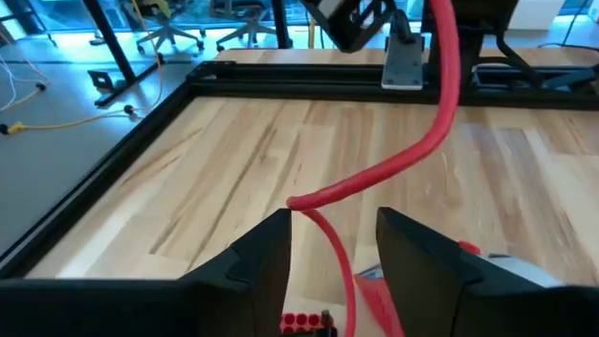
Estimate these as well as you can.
Looking through the camera, the surface at (519, 33) is about 2450 millimeters away.
The surface at (205, 156) and the surface at (324, 53) sit about 306 millimeters from each other.
The surface at (205, 156) is at a depth of 364 millimeters.
